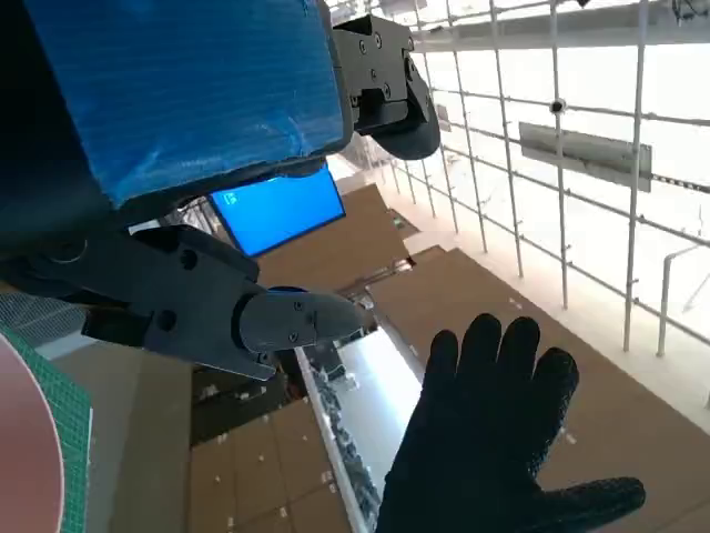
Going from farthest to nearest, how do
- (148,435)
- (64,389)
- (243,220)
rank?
(148,435) → (243,220) → (64,389)

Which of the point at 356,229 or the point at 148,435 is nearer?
the point at 148,435

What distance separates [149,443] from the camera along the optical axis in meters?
2.383

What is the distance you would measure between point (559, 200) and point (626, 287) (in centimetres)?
81.7

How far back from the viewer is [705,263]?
2594 mm

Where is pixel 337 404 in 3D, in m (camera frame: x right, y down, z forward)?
(-0.110, 0.943, 3.030)

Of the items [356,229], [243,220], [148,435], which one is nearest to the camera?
[243,220]

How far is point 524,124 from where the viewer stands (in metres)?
3.492

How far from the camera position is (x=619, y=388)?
248.9 centimetres

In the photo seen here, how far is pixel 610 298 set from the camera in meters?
3.287

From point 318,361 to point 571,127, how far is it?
8.371 feet

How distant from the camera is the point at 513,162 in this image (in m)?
3.825

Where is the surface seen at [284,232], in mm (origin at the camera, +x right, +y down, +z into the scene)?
(-219, -116, 1385)

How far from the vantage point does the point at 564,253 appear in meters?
3.571

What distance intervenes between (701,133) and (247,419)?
3182mm

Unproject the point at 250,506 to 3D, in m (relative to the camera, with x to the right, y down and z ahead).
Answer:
(-0.569, 1.305, 2.373)

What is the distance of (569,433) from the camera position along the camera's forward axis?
7.635ft

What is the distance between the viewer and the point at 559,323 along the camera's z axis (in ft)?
9.918

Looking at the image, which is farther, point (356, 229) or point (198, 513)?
point (356, 229)

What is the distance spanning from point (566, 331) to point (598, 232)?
849mm

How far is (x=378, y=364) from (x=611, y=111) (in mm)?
2309

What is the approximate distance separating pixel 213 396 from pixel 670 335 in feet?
10.540

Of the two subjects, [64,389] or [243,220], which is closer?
[64,389]
